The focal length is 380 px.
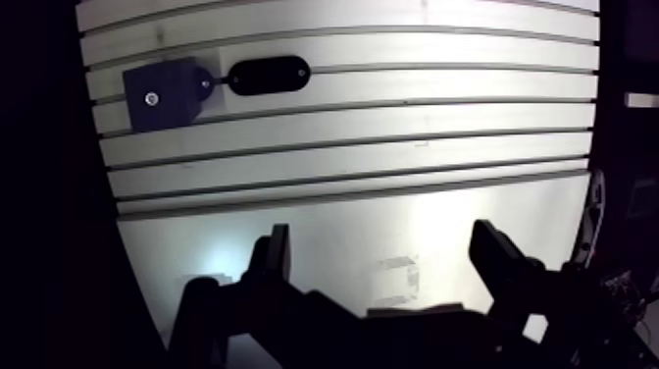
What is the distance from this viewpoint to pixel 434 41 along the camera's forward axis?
1.499ft

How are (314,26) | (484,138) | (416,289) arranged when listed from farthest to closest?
(416,289), (484,138), (314,26)

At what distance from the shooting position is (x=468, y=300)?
61.6 cm

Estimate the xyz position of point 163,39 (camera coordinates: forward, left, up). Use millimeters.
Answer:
(433, 197, 193)

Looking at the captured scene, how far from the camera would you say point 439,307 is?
61.0cm

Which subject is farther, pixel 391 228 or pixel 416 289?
pixel 416 289

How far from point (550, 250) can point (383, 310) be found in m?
0.336

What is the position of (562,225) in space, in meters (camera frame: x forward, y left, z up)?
(0.573, -0.448, -0.067)

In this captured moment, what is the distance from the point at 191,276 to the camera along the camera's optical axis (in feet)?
1.835

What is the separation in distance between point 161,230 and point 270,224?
16.5cm

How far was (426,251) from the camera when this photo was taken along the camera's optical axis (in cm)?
57.0

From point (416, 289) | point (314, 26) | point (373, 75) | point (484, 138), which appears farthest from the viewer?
point (416, 289)

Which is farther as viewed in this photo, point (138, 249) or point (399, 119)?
point (138, 249)

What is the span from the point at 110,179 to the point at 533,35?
669 mm

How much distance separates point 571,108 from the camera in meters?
0.503

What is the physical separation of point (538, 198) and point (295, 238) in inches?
15.96

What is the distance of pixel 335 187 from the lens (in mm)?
530

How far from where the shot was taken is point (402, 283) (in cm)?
58.9

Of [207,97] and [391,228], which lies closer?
[207,97]

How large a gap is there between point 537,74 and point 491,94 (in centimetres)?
9.2

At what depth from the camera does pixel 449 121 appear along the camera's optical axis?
50.2 centimetres

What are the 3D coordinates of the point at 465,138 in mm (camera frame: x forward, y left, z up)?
(514, -218, 72)

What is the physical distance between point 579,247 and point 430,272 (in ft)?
1.068
